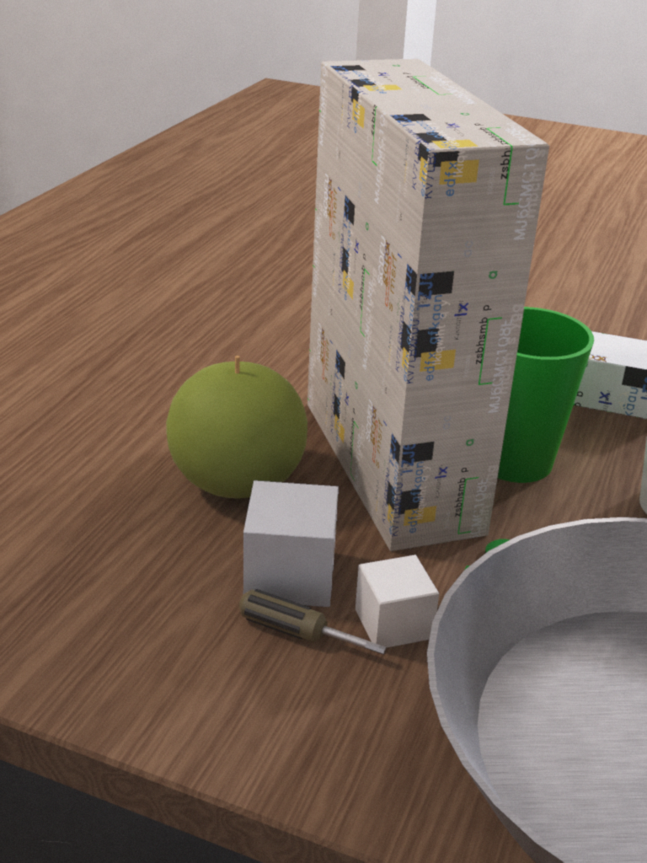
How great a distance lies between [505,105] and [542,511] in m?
2.684

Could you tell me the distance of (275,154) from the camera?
119.2 centimetres

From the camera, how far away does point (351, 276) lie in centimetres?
60.7

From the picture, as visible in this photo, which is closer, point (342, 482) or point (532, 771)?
point (532, 771)

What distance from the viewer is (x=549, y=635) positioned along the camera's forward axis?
54.4cm

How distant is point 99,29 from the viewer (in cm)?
272.4

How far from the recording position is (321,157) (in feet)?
2.082

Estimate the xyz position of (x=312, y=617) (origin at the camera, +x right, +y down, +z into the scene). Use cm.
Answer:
(-0.5, 9.2, 53.1)

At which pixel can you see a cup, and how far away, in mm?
[542, 392], 622 mm

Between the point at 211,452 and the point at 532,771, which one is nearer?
the point at 532,771

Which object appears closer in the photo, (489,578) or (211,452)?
(489,578)

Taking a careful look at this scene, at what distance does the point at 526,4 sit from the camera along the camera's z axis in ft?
9.710

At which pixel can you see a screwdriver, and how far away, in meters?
(294, 619), 0.532 meters

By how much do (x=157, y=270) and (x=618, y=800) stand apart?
606mm

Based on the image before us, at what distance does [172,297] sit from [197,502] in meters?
0.283

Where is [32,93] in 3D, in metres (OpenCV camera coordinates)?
(-0.752, -0.874, 2.764)

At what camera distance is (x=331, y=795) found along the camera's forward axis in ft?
1.506

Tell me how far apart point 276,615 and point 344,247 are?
21.6 centimetres

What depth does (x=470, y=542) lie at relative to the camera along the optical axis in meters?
0.613
